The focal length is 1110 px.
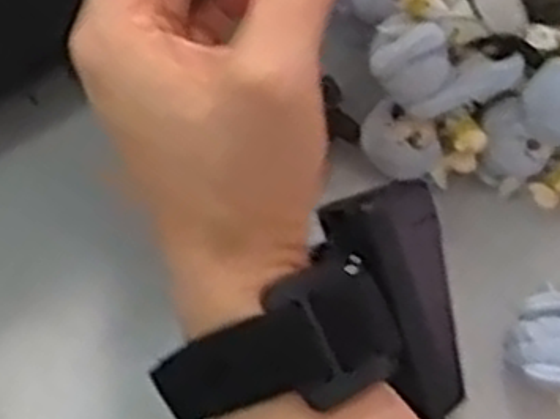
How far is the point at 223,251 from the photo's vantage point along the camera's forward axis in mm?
281

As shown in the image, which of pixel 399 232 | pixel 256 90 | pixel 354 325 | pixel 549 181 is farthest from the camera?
pixel 549 181

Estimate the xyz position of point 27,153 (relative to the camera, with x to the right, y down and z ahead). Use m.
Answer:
(-0.087, -0.019, 0.383)

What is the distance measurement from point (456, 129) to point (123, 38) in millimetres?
121

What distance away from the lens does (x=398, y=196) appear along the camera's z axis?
1.094 ft

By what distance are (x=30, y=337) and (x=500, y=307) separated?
157 mm

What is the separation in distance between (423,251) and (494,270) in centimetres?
4.8

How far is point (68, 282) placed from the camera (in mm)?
374

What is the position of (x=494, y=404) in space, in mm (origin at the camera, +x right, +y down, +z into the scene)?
(69, 63, 356)

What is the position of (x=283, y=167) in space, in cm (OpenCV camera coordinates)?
(0.1, -1.0, 27.0)

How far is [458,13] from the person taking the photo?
337 mm

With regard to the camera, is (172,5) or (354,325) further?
(172,5)

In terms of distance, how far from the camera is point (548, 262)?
37.1 centimetres

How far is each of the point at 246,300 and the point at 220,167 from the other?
0.117 ft

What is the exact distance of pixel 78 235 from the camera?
376 mm

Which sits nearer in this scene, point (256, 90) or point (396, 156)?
point (256, 90)

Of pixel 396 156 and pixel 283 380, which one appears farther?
pixel 396 156

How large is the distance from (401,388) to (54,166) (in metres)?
0.142

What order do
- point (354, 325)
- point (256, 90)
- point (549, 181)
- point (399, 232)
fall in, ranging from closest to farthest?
point (256, 90) < point (354, 325) < point (399, 232) < point (549, 181)

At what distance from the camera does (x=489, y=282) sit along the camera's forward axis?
370 mm

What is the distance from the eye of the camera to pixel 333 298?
289 mm

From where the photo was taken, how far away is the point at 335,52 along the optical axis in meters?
0.374

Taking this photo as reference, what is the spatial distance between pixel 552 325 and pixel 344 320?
0.086 metres
